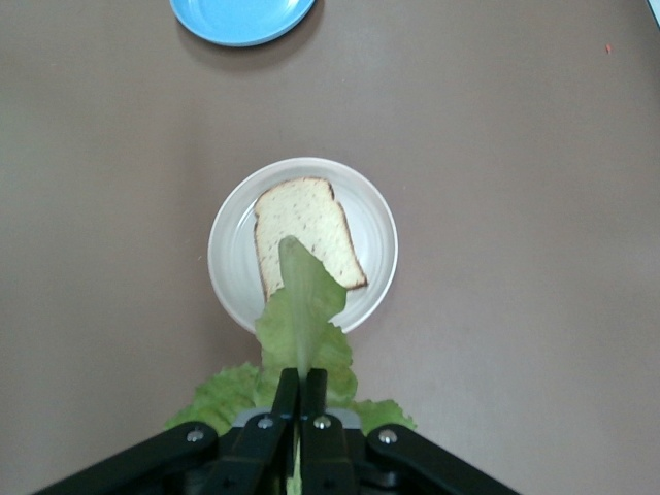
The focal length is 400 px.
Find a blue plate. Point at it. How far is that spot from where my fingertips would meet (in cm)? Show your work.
Where the fingertips would meet: pixel (306, 394), depth ≈ 16.4 cm
Blue plate: pixel (230, 23), depth ≈ 51.4 cm
Forward = object depth - fingertip depth = 51.4 - 16.4 = 35.0 cm
Right of the fingertips ≈ -12.2 cm
Down from the fingertips ≈ -35.3 cm
Straight-line distance = √(forward² + right² + down²) = √(35.0² + (-12.2)² + (-35.3)²) = 51.2 cm
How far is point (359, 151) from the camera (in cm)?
46.2
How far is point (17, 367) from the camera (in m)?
0.434
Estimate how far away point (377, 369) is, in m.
0.405
